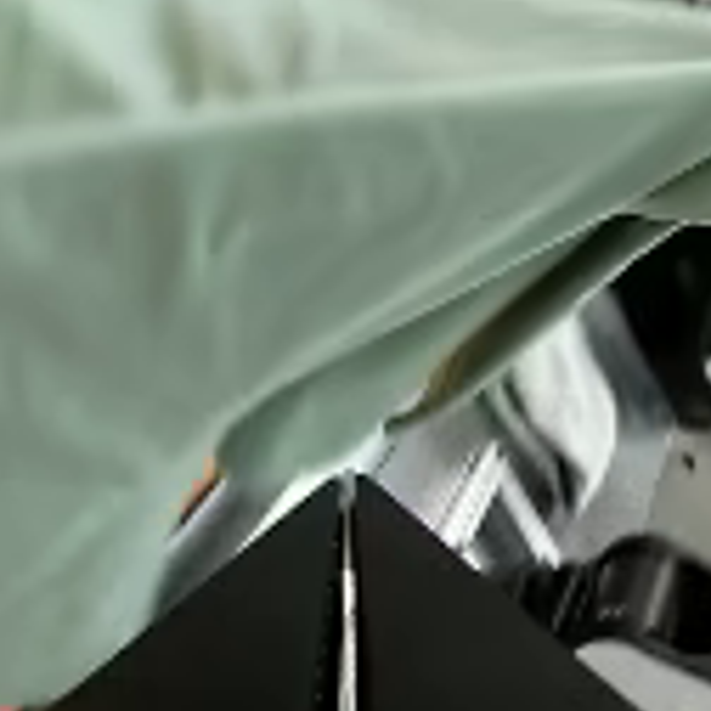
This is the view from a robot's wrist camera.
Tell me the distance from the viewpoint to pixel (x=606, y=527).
Roughly 40 in

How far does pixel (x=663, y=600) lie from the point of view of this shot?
Roughly 27 in

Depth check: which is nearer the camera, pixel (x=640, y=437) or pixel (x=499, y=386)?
Pixel (x=499, y=386)

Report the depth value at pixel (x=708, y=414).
Roughly 78 in

